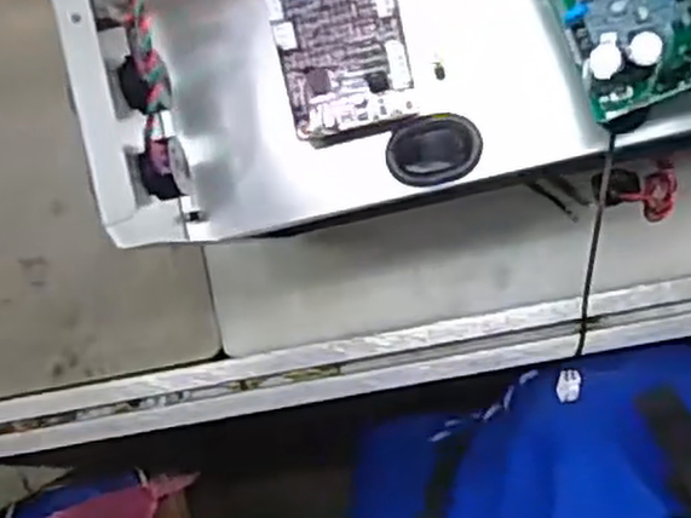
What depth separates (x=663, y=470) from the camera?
0.455 metres

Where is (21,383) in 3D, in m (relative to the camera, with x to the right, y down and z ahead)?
(-0.231, 0.089, 0.667)

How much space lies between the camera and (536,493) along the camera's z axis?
47.2 centimetres

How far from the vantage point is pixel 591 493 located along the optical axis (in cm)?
45.5

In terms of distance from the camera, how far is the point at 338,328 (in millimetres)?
641

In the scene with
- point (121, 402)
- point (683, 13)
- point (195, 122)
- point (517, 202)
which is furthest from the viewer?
point (121, 402)

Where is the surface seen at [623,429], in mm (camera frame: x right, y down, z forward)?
(155, 95, 499)

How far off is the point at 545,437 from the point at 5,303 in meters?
0.396

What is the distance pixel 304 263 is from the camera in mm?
634

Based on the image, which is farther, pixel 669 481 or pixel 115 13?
pixel 669 481

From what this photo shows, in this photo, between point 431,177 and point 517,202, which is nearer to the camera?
point 431,177

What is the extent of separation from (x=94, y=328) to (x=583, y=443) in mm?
360

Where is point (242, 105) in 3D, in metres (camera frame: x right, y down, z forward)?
(-0.055, -0.082, 0.495)

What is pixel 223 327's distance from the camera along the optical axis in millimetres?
648

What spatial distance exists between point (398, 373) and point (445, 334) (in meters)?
0.042

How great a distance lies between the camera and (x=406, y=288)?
629 mm

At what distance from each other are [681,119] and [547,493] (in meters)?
0.201

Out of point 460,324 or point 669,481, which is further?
point 460,324

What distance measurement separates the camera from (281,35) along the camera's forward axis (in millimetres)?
430

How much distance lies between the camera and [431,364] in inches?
24.61

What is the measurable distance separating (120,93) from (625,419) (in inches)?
12.60

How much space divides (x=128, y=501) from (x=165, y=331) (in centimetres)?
30.0

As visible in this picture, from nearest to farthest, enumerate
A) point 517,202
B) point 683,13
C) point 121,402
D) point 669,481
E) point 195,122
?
point 683,13 < point 669,481 < point 195,122 < point 517,202 < point 121,402
